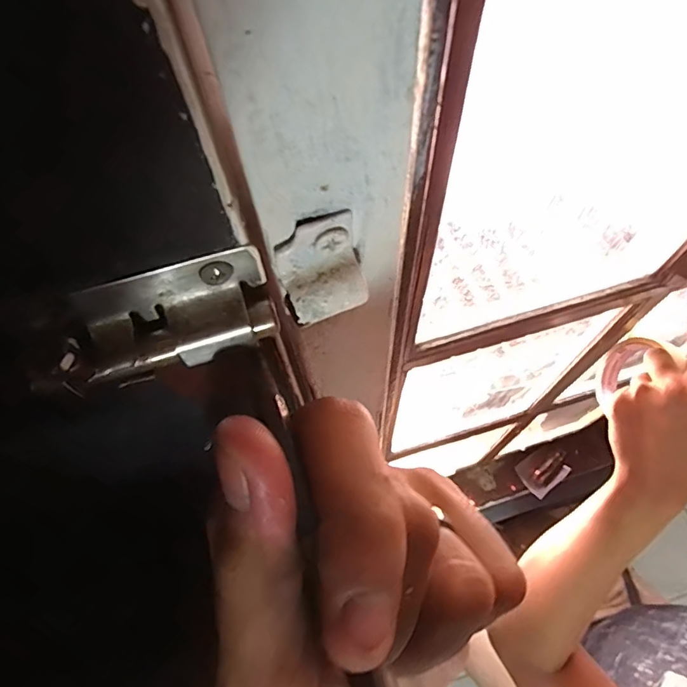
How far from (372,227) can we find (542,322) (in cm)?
36.2

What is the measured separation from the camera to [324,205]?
0.291ft

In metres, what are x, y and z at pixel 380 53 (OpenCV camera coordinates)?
(0.005, -0.039, 0.066)

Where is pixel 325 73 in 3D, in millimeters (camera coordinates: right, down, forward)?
(-2, -35, 65)

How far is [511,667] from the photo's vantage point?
569 millimetres

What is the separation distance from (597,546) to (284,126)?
0.52 m

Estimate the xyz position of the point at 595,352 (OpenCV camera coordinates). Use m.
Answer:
(0.280, 0.009, 0.549)

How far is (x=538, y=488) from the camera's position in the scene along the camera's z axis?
1156mm

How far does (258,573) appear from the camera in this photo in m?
0.10

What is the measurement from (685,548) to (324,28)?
1.91m

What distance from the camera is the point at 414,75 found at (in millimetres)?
72

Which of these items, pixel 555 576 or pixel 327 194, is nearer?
pixel 327 194

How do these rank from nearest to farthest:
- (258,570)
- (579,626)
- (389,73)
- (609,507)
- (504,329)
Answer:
(389,73)
(258,570)
(504,329)
(609,507)
(579,626)

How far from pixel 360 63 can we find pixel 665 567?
1920 mm

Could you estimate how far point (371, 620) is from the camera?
0.09 metres

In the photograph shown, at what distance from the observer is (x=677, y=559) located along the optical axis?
151.8 cm

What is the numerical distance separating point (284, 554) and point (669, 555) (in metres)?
1.88

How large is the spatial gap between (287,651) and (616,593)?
123.9 cm

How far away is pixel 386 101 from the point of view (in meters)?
0.07

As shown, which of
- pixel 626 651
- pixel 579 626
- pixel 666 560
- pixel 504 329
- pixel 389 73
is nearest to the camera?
pixel 389 73

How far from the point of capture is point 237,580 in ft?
0.33

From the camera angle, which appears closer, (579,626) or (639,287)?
(639,287)
